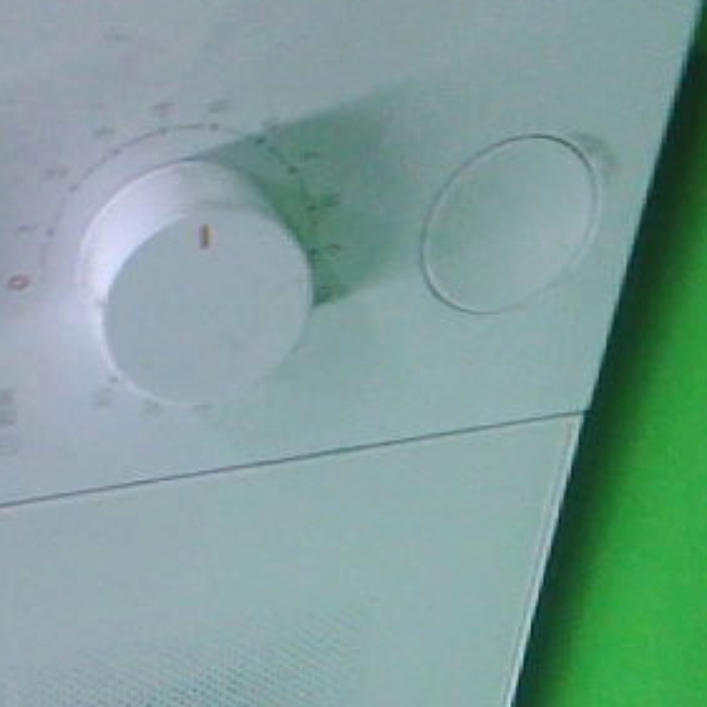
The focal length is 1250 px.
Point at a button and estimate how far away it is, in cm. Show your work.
Pixel: (509, 225)
Opposite edges: (428, 278), (592, 169)
Apparent size = √((592 - 428)² + (278 - 169)²) = 197 px
True size ≈ 3.4 cm
Depth = focal length × true size / apparent size = 1250 × 3.4 / 197 = 21.6 cm
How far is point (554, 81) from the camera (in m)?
0.210
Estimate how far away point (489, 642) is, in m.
0.296
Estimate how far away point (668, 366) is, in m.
0.250
